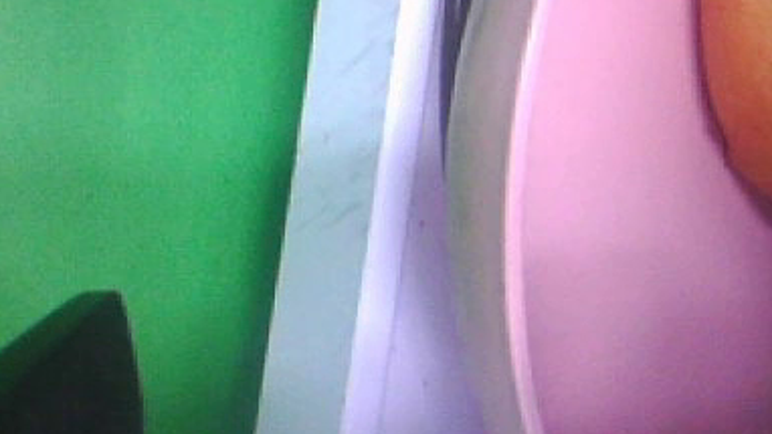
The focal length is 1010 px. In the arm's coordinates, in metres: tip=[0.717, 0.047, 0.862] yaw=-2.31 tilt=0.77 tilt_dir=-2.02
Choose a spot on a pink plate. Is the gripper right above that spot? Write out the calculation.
Pink plate: pixel (627, 279)
Spot straight below the gripper: (92, 193)
Gap right in the picture: about 0.084 m
Gap up in the picture: about -0.021 m
Picture right, in the arm's axes = (cos(yaw), sin(yaw)) = (cos(-2.31), sin(-2.31)) = (-0.674, -0.739)
Picture up, in the arm's axes = (-sin(yaw), cos(yaw)) = (0.739, -0.674)
Move = gap right * picture right + gap up * picture up = 0.084 * (-0.674, -0.739) + (-0.021) * (0.739, -0.674) = (-0.072, -0.048) m
Target = tip + move = (0.717, 0.047) + (-0.072, -0.048) = (0.645, -0.001) m
Distance to move = sqrt((-0.072)^2 + (-0.048)^2) = 0.087 m
Lined up (within 0.02 m)? 0.087 >= 0.02, so no
